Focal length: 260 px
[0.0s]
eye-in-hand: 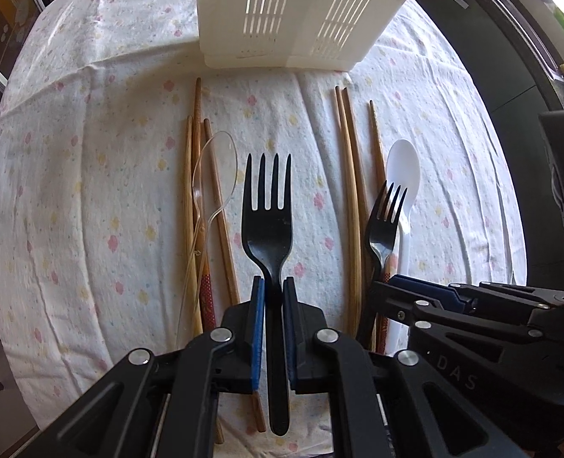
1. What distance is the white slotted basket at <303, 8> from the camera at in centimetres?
In this image, the depth of the white slotted basket at <303, 8> is roughly 12.2 cm.
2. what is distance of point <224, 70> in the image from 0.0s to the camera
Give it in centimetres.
Point <224, 70> in the image from 0.0s sits 17.9 cm from the camera.
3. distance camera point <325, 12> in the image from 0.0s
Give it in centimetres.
The image puts point <325, 12> in the image from 0.0s at a depth of 12.6 cm.
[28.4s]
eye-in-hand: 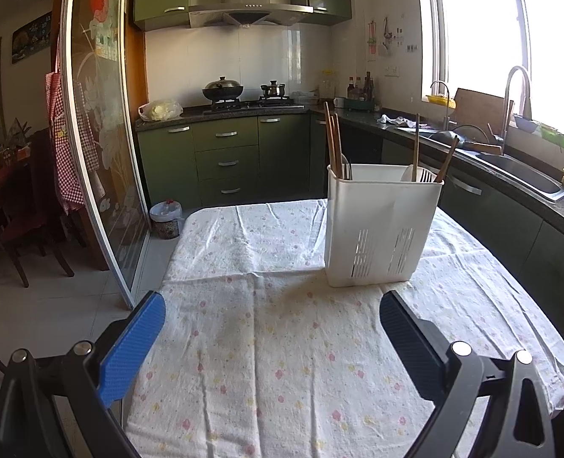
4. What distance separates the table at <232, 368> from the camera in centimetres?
Looking through the camera, the table at <232, 368> is about 24.9 cm away.
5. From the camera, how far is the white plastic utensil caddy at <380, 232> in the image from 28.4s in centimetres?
The white plastic utensil caddy at <380, 232> in the image from 28.4s has a depth from the camera of 30.8 cm.
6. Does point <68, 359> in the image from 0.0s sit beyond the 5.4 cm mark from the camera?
Yes
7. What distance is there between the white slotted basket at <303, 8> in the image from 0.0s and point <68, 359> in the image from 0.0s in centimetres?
distance from the white slotted basket at <303, 8> in the image from 0.0s to point <68, 359> in the image from 0.0s is roughly 29.7 cm
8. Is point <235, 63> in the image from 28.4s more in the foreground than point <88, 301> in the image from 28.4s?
No
